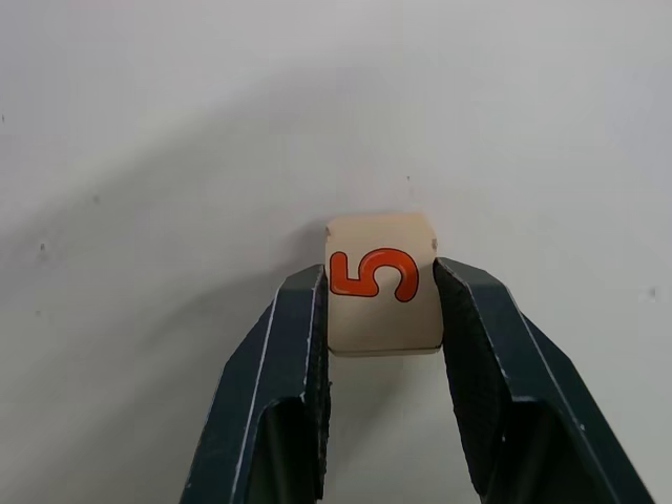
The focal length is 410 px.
Pixel (255, 228) has a depth from the camera of 5 inches.
Pixel (123, 332) and pixel (536, 329) are 4 inches apart.
Looking through the camera, pixel (399, 198) is about 5 inches away.
Out of pixel (332, 249) and pixel (536, 329), closest to the camera is pixel (536, 329).
Pixel (123, 332) appears at a camera distance of 4 inches.
Of the two, pixel (246, 343) and pixel (355, 303), the farther is pixel (355, 303).
